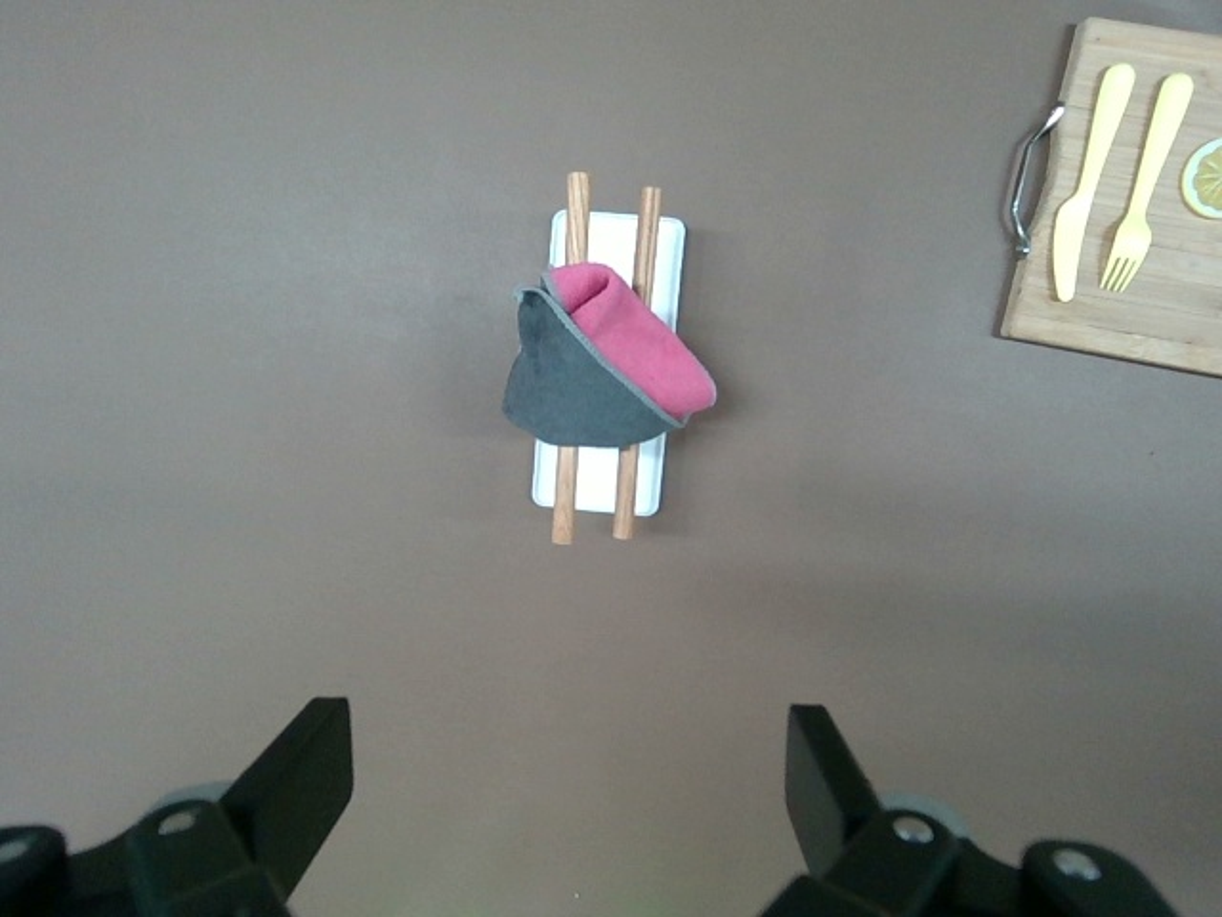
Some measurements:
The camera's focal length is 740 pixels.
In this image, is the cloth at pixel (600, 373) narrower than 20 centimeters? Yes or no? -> yes
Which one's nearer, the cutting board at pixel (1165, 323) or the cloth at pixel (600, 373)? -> cloth
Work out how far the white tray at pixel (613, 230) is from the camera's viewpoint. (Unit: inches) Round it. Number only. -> 23
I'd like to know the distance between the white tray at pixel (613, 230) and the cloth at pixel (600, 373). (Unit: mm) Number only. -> 176
